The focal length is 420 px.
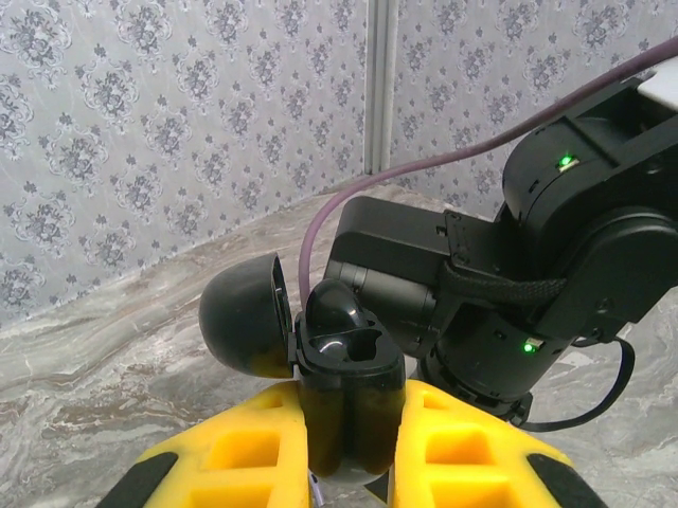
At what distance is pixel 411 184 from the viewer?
89.0cm

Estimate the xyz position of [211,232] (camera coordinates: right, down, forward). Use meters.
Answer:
(-0.204, -0.036, 0.677)

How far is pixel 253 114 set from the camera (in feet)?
2.144

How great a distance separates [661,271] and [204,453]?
0.162 meters

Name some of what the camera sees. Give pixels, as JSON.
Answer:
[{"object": "open black case", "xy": [344, 365]}]

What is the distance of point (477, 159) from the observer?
2.509ft

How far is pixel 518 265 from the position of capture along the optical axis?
0.570ft

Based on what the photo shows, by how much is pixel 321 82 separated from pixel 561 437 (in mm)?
638

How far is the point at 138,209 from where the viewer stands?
1.871 ft

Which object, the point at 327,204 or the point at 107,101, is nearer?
the point at 327,204

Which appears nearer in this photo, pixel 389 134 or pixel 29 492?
pixel 29 492

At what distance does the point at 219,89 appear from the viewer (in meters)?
0.593

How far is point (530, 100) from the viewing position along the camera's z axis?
0.664 metres

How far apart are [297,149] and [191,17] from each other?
277 millimetres

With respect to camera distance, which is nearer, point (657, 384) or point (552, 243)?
point (552, 243)

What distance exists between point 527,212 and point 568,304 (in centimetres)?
3.9

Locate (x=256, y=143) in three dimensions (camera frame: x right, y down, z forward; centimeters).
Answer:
(-13.1, -18.2, 68.0)

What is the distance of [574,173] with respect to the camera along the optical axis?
148 mm
